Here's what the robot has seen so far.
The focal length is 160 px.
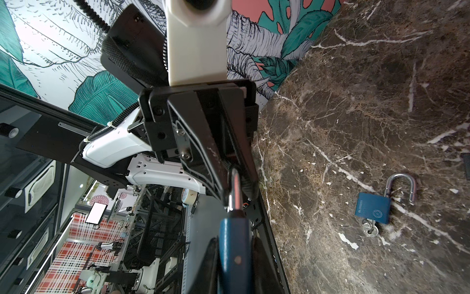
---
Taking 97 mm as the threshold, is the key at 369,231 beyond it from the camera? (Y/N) Y.
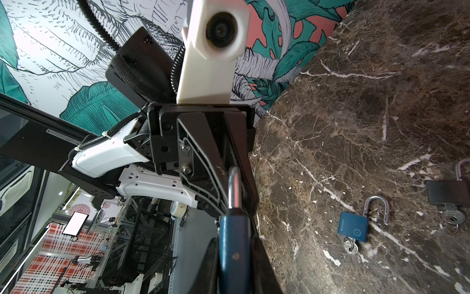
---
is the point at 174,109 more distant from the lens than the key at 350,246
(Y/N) N.
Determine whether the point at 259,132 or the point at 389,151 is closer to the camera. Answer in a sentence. The nearer to the camera, of the point at 259,132 and the point at 389,151, is the point at 389,151.
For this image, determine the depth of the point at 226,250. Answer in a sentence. The point at 226,250 has a depth from the camera of 64 mm.
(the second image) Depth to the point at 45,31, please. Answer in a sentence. The point at 45,31 lies at roughly 454 mm from the camera.
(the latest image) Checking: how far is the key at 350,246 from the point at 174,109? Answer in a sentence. The actual distance between the key at 350,246 and the point at 174,109 is close to 312 mm.
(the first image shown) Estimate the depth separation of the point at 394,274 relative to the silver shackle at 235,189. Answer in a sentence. The additional distance from the camera to the point at 394,274, beyond the silver shackle at 235,189, is 123 mm.
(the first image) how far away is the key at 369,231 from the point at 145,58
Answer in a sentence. The 3D distance between the point at 145,58 and the key at 369,231 comes to 353 mm.
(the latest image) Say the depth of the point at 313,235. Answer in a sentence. The distance from the camera to the point at 313,235 is 313 mm.
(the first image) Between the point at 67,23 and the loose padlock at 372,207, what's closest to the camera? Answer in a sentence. In the depth comparison of the point at 67,23 and the loose padlock at 372,207, the closer one is the loose padlock at 372,207.
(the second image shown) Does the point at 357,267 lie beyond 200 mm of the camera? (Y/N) Y.
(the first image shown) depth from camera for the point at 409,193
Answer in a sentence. Along the camera's viewing axis, the point at 409,193 is 219 mm out.
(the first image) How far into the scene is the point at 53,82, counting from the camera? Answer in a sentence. From the lens, the point at 53,82 is about 542 mm away.
